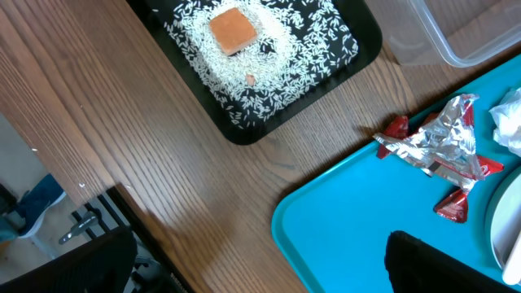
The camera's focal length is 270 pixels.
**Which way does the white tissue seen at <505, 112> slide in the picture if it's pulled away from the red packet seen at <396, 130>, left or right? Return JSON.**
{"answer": "right"}

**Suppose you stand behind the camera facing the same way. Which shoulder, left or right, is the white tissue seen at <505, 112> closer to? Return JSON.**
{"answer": "right"}

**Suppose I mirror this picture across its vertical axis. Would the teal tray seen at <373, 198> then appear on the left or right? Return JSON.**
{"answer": "left"}

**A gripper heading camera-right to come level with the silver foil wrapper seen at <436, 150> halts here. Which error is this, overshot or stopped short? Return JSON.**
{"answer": "stopped short"}

